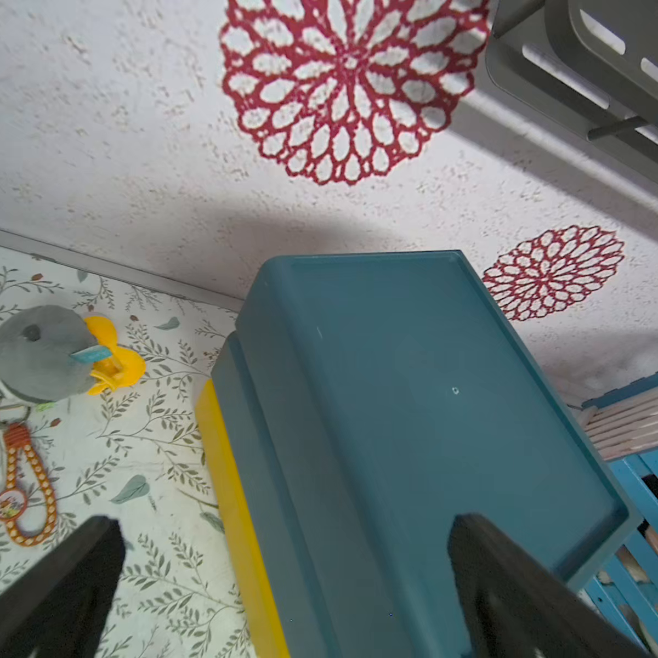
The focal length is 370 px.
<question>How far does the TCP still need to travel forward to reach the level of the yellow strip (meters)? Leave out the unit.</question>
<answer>0.089</answer>
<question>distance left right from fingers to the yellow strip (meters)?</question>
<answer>left 0.025</answer>
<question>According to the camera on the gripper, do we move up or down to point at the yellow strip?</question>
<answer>down</answer>
